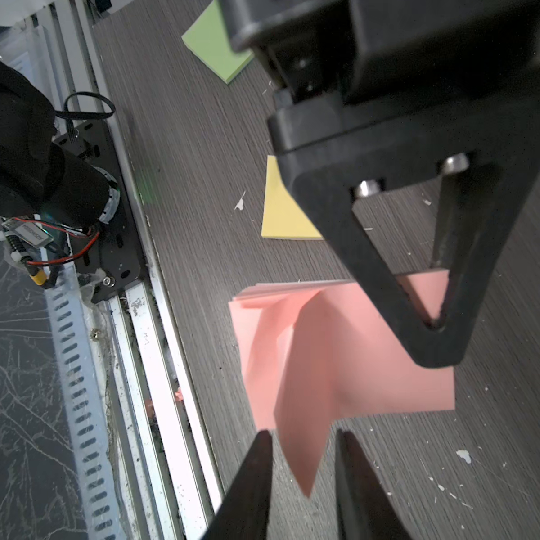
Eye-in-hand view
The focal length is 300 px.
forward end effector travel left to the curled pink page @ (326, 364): 0.02 meters
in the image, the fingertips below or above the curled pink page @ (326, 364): below
